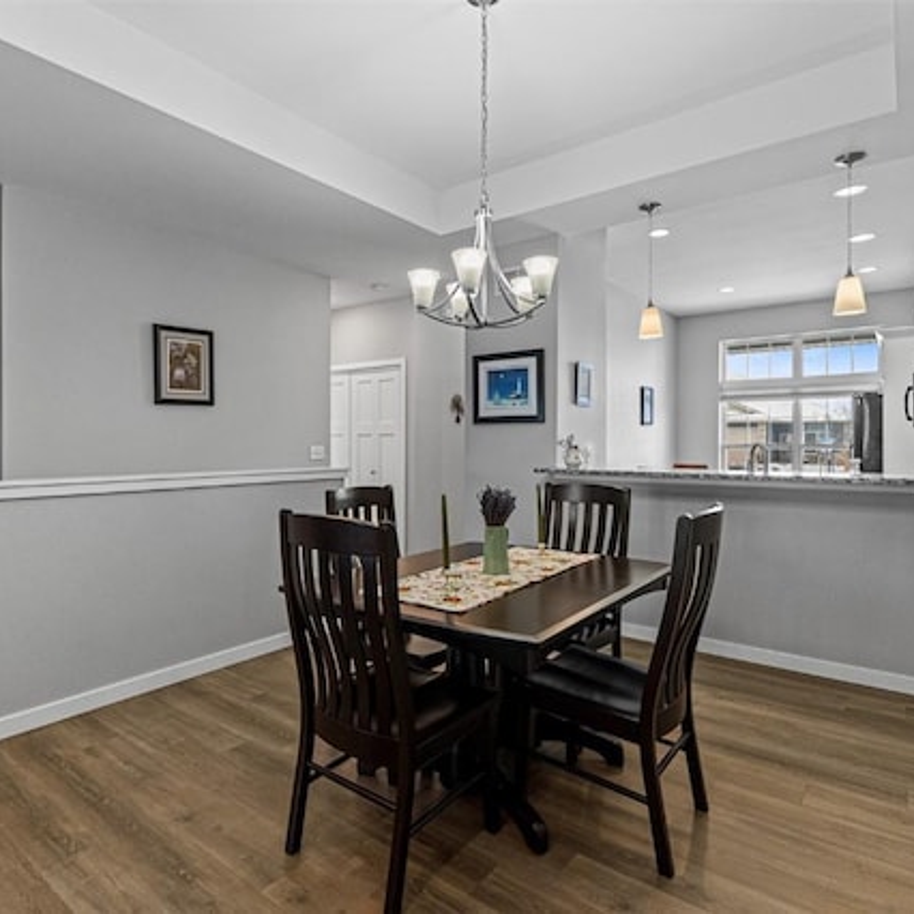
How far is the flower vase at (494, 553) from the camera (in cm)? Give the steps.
Edge pixels: (496, 525), (496, 575)
Real span ≈ 18.1 cm
Span in pixels = 575 − 525 = 50 px
Focal length ≈ 670 px
Depth = focal length × real span / span in pixels = 670 × 18.1 / 50 = 242.5 cm
